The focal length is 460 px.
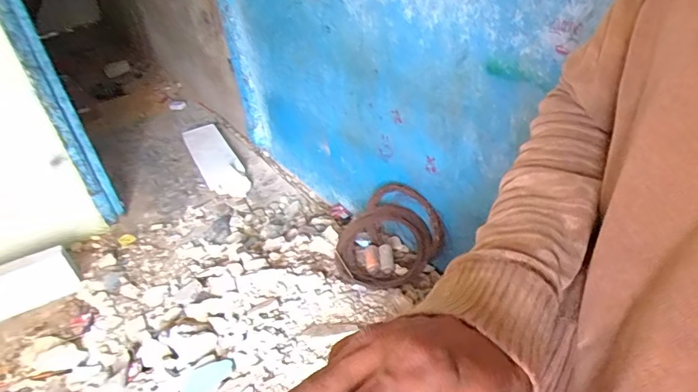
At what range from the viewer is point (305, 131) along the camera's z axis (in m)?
1.99

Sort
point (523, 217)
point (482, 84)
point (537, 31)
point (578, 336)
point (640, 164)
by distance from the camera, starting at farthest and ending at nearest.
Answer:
point (482, 84) → point (537, 31) → point (523, 217) → point (578, 336) → point (640, 164)

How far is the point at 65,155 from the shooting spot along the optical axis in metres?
1.78

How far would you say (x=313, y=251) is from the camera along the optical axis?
164.5cm

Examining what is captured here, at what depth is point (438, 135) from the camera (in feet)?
4.28

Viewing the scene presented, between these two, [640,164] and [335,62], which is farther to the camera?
[335,62]

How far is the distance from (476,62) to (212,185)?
1502 millimetres

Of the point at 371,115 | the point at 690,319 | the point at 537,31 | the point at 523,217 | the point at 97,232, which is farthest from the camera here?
the point at 97,232

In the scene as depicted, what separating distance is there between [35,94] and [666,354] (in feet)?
6.40

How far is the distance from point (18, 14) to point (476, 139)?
4.925ft

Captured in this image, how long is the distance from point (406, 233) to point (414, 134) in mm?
396

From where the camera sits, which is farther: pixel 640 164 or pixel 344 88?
pixel 344 88

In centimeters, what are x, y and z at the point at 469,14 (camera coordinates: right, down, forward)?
(27.2, -41.1, 105.0)

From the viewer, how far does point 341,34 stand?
154.1 centimetres

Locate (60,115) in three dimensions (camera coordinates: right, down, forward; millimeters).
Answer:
(-1071, -300, 1724)

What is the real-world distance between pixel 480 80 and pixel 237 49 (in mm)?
1322

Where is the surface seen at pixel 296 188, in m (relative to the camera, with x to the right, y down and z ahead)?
(-0.250, -0.037, 2.205)

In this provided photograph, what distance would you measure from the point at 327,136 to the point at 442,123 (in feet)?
2.15

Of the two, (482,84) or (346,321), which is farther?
(346,321)

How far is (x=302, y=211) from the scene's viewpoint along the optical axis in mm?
2073

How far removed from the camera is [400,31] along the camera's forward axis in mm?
1272

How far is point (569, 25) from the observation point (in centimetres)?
87.7

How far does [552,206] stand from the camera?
0.29 m
